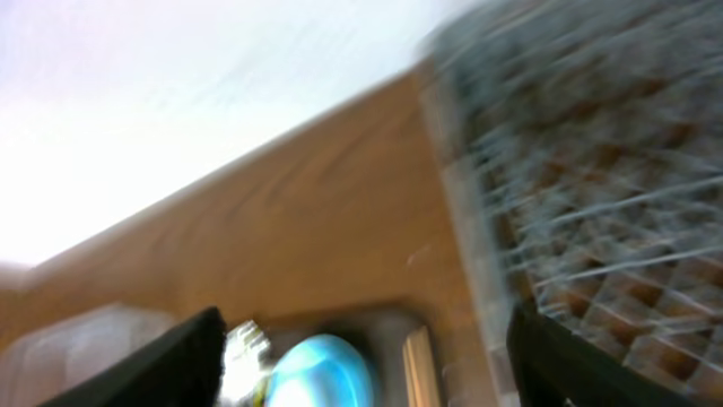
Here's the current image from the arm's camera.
What's the straight distance from the surface at (280,351) over to the surface at (263,236)? Round it.
Somewhere around 17 centimeters.
How far off is the surface at (484,79) from whoever took this picture? Round it.
About 43 centimeters from the camera.
Who is nearer to the camera, the surface at (625,341) or the surface at (263,236)?
The closer one is the surface at (625,341).
Estimate the camera's range to the surface at (254,58). Round it.
I'd estimate 47 centimeters.
Which object lies further away from the lens, the surface at (336,233) or the surface at (528,270)?
I think the surface at (336,233).
